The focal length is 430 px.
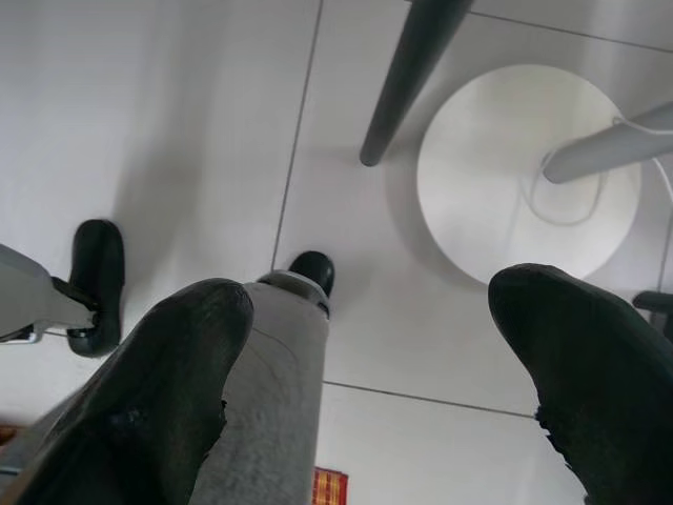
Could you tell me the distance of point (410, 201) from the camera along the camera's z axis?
617 mm

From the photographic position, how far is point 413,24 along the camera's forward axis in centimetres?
22.6

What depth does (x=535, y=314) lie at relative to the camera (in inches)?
3.43

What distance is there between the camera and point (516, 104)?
0.590 m

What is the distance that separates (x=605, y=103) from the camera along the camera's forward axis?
1.962ft

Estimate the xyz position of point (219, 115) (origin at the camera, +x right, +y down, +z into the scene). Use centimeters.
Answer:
(-16.8, -18.9, 61.2)

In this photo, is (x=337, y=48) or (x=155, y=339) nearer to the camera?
(x=155, y=339)

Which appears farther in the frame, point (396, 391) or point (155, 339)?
point (396, 391)

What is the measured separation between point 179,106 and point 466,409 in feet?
1.993

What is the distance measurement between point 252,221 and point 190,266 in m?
0.110

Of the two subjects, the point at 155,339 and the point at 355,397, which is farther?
the point at 355,397

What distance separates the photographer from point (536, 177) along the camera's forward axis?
587mm

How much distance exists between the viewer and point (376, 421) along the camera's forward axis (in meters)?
0.625

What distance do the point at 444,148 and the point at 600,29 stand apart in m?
0.298

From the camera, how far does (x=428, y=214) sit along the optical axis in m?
0.585

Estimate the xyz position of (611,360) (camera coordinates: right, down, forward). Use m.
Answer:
(0.043, 0.018, 0.066)

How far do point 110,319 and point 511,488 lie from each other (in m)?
0.629

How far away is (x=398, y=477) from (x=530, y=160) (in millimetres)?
492

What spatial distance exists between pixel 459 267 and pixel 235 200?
335 millimetres

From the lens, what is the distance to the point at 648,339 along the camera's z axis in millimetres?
64

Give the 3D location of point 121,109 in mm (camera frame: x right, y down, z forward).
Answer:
(-306, -195, 608)
